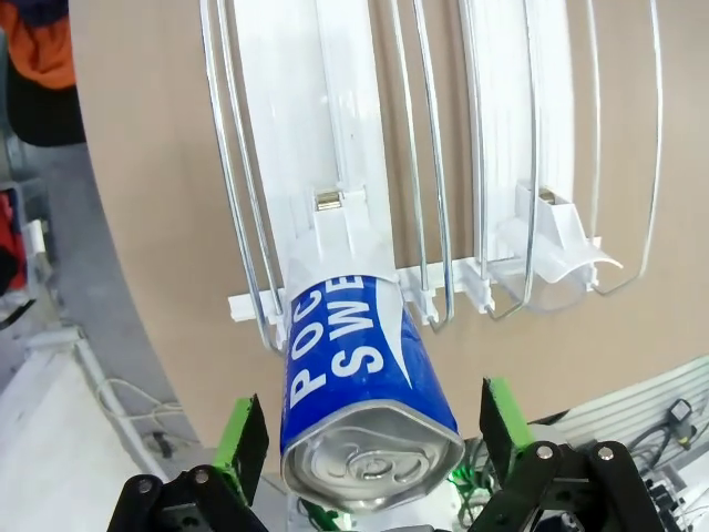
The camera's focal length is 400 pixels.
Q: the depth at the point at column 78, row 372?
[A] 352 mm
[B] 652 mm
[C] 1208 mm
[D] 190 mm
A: C
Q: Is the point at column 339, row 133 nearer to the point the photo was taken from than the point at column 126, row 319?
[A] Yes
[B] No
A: A
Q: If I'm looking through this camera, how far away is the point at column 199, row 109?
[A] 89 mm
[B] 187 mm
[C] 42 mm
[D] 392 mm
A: B
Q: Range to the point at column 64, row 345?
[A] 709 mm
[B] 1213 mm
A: B
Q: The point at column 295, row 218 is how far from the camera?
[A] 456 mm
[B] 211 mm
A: B
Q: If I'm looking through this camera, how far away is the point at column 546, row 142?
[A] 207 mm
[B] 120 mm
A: A
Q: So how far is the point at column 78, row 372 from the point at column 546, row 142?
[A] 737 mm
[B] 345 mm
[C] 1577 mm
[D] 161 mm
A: C
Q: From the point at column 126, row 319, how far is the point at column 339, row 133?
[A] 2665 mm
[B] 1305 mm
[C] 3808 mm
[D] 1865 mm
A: B
